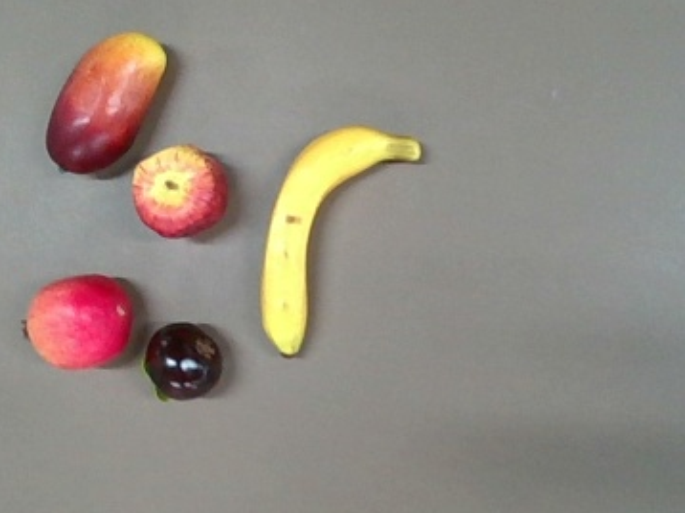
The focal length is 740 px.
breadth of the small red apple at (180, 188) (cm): 6.9
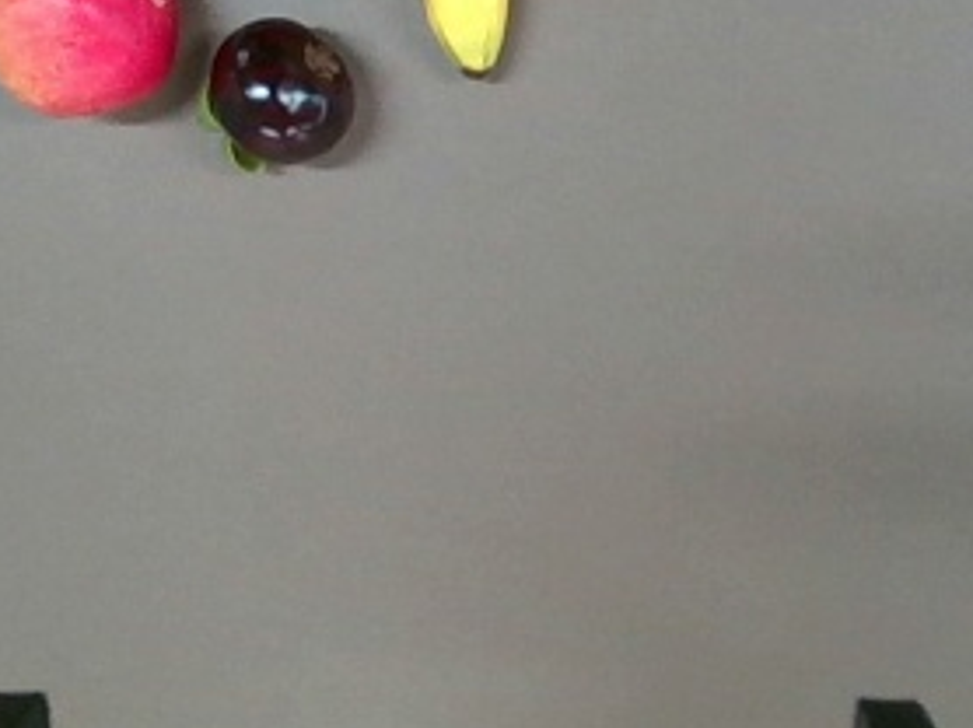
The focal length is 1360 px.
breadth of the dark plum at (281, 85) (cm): 6.0
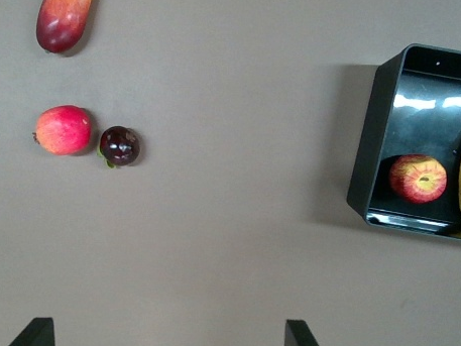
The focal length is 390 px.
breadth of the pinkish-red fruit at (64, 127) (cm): 7.7
